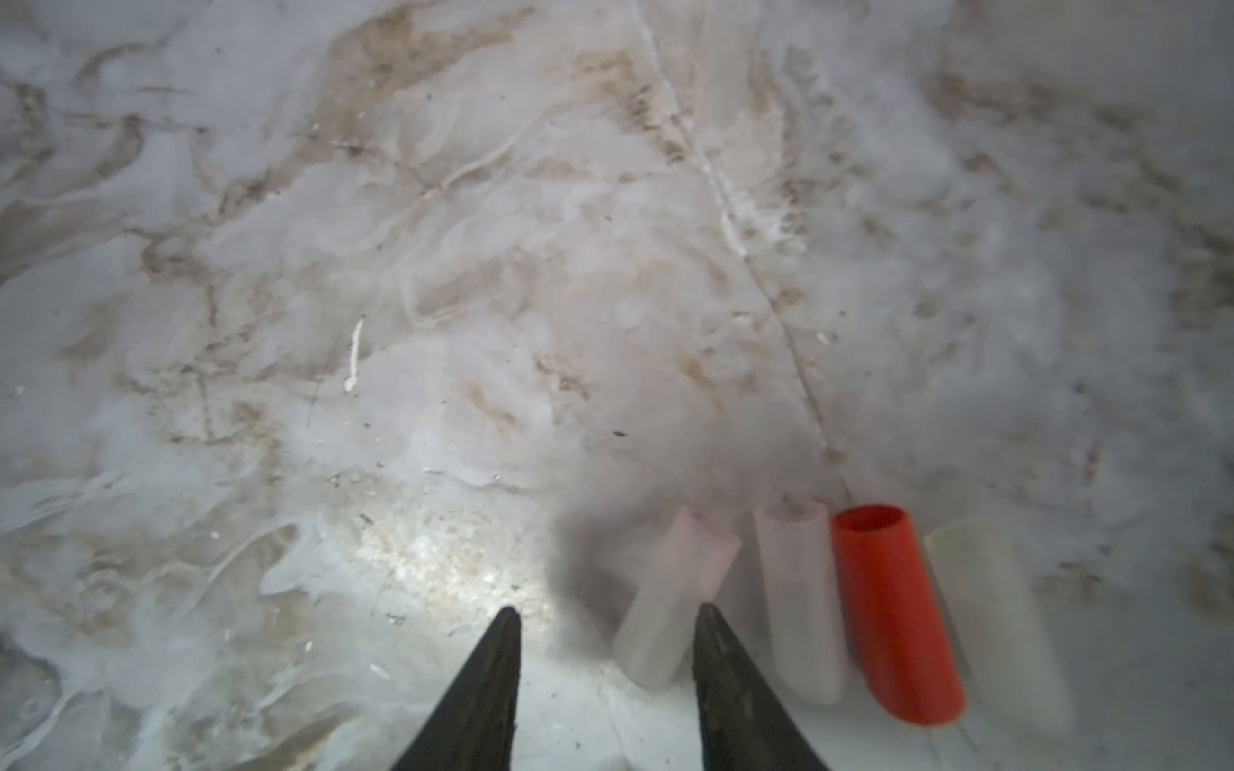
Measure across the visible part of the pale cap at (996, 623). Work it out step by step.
Real size ≈ 4.8 cm
Edges: (958, 522), (1038, 732)
Apparent size = √((1038 − 958)² + (732 − 522)²) = 225 px
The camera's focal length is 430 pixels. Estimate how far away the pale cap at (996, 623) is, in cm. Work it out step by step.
Distance = focal length × real size ÷ apparent size = 430 × 4.8 ÷ 225 = 9.2 cm
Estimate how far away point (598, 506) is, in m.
0.109
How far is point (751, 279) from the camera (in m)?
0.103
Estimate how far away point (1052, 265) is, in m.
0.095
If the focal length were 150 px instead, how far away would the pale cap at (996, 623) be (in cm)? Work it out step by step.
Distance = focal length × real size ÷ apparent size = 150 × 4.8 ÷ 225 = 3.2 cm
